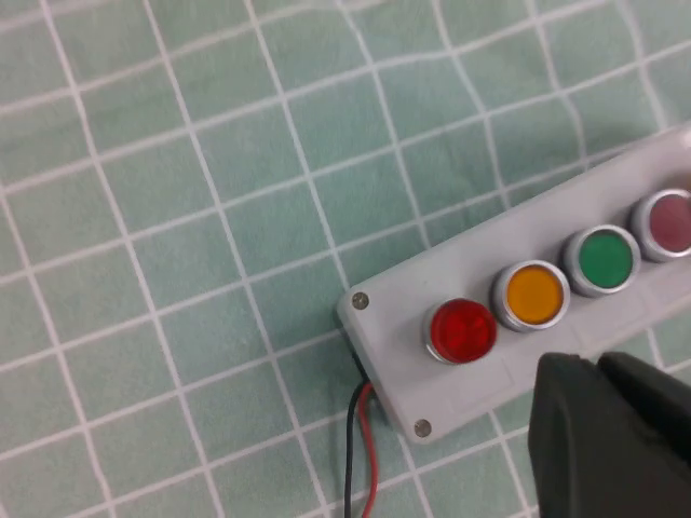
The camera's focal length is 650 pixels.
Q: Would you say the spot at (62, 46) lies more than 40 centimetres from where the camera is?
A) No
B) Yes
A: A) No
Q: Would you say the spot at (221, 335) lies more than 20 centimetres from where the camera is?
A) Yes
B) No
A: A) Yes
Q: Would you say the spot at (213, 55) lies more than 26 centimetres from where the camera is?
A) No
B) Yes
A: B) Yes
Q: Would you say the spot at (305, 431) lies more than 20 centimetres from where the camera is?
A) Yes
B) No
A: A) Yes
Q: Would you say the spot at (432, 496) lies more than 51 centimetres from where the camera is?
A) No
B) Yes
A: A) No
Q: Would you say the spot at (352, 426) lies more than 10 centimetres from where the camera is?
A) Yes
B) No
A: A) Yes
